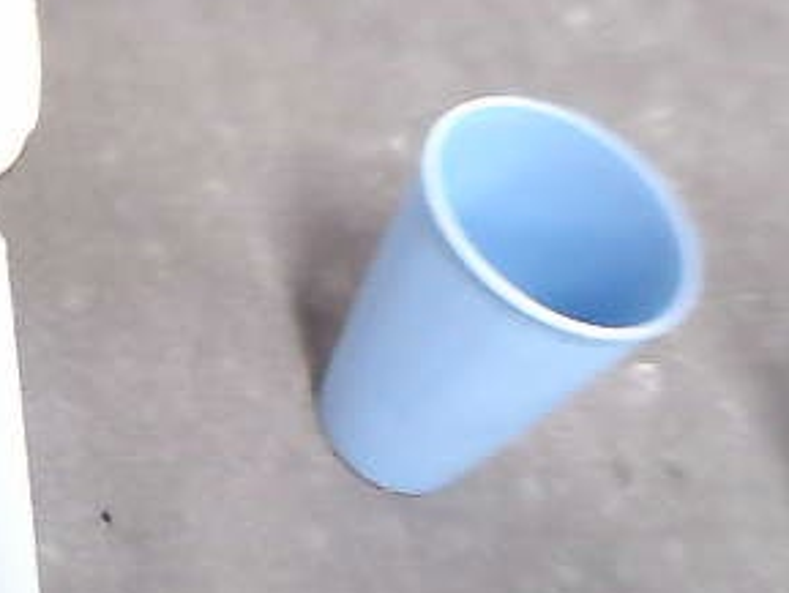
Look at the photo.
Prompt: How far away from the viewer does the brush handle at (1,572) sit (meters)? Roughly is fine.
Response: About 0.32 m.

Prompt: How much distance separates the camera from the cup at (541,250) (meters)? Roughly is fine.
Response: Looks like 0.39 m.

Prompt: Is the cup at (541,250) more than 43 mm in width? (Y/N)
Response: Y

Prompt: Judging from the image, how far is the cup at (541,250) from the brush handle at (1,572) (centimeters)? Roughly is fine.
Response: That's roughly 19 cm.

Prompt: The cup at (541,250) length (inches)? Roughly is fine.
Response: It's about 5 in long.

